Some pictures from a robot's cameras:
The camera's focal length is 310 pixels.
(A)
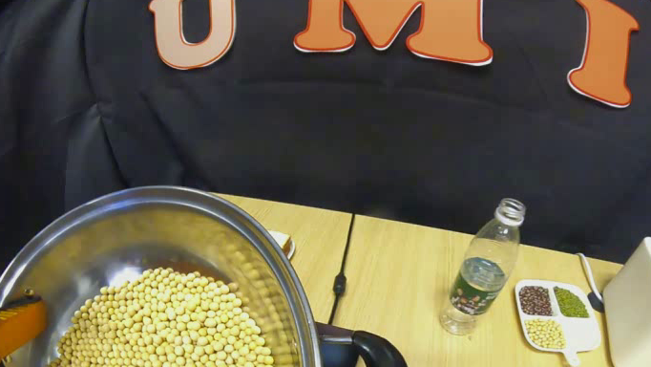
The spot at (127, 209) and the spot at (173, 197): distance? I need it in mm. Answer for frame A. Around 46 millimetres.
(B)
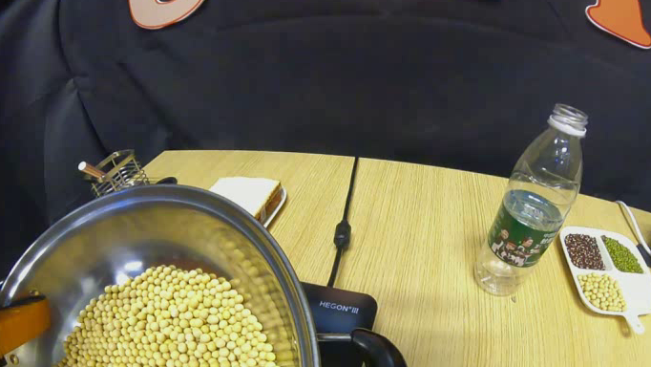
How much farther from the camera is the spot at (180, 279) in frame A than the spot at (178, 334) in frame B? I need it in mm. 34 millimetres.
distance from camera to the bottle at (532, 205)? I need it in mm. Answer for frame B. Around 199 millimetres.
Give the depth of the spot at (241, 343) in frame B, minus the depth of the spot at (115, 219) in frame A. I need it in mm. -34 millimetres.
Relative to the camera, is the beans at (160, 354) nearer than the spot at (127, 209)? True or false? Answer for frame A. True.
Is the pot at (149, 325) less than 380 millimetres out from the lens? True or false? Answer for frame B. True.
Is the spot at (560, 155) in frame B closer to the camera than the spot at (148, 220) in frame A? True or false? True.
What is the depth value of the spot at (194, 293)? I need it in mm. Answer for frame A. Around 188 millimetres.
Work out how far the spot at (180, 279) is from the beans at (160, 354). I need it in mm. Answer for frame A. Around 66 millimetres.
